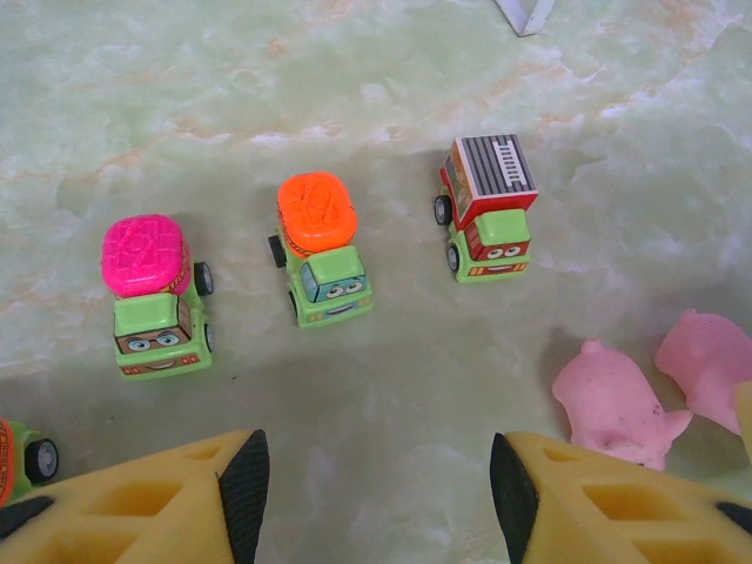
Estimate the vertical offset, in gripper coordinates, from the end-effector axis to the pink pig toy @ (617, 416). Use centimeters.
Down 4.1 cm.
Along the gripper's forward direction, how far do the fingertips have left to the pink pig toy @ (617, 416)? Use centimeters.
~4.4 cm.
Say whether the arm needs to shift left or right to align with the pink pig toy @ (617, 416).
Right.
